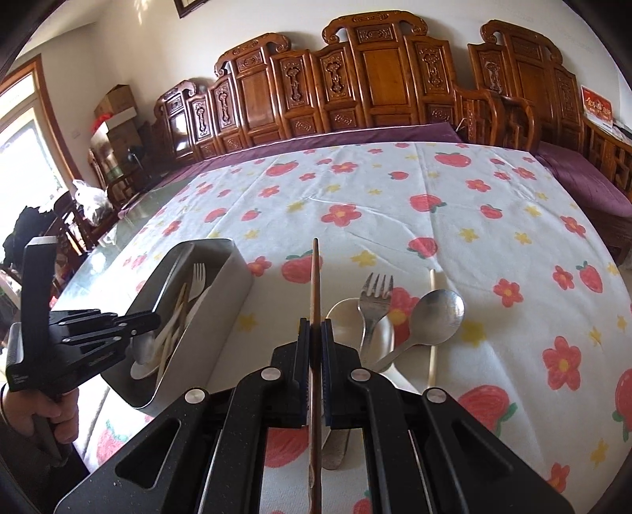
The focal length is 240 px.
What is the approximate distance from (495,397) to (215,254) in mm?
334

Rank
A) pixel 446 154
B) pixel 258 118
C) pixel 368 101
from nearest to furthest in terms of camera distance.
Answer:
1. pixel 446 154
2. pixel 368 101
3. pixel 258 118

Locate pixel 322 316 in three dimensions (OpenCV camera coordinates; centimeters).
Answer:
(0.8, 4.7, 22.8)

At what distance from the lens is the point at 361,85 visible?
3.013 feet

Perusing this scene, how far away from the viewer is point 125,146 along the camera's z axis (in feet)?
4.319

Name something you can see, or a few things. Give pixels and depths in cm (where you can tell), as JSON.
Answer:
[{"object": "pale chopstick", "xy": [432, 367], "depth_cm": 16.5}, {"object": "tray", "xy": [221, 301], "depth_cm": 22.7}, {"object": "metal fork", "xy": [374, 301], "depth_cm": 19.6}, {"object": "strawberry-and-flower tablecloth", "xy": [394, 189], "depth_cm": 35.8}, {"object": "white spoon", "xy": [343, 319], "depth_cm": 19.6}, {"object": "long brown chopstick", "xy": [314, 276]}]

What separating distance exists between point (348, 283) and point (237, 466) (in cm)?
21.7

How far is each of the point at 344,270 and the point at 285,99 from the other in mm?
1225

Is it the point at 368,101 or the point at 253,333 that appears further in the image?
the point at 368,101

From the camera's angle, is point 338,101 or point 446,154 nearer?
point 446,154

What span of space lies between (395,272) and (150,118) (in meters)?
2.224

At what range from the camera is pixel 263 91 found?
107.7cm

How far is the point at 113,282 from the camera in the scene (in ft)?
1.300

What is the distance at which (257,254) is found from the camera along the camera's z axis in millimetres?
321

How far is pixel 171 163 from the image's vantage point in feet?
5.112

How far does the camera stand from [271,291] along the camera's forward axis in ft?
0.878

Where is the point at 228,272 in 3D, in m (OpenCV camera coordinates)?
(-0.088, 0.005, 0.238)

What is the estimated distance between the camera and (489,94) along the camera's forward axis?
1.315 ft
